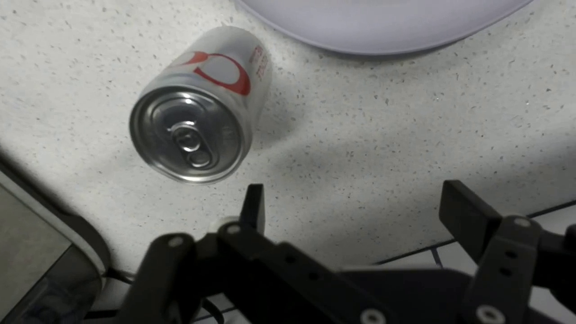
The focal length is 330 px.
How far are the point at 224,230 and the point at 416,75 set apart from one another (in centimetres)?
18.8

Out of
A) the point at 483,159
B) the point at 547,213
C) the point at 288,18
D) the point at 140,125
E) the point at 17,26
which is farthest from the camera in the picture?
the point at 547,213

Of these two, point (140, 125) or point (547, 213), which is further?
point (547, 213)

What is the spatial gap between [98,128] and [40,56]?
0.212ft

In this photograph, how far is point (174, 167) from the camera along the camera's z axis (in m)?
0.162

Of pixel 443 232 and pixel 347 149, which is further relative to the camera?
pixel 443 232

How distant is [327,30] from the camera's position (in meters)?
0.209

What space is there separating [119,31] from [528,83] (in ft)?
0.957

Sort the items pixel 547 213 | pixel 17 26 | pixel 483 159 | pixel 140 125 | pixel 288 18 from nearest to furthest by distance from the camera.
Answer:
pixel 140 125
pixel 288 18
pixel 17 26
pixel 483 159
pixel 547 213

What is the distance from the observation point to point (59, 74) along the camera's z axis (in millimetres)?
250

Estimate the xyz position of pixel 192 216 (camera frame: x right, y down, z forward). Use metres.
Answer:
(-0.099, 0.059, 0.331)

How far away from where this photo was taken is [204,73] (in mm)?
147

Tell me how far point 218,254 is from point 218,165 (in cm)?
6.0

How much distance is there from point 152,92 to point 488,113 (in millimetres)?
236

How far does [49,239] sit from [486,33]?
1.276 ft

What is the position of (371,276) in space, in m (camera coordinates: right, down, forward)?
(0.022, 0.033, 0.091)

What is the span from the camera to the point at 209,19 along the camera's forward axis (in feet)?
0.727

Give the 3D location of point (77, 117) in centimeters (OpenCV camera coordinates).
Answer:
(-17.6, -3.3, 27.1)

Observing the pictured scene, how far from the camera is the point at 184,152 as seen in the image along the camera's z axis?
156 millimetres

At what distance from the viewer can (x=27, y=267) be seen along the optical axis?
0.273 m

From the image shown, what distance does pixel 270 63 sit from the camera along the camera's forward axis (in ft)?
0.749

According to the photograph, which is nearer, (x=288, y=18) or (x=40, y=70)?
(x=288, y=18)

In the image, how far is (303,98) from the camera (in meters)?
0.251
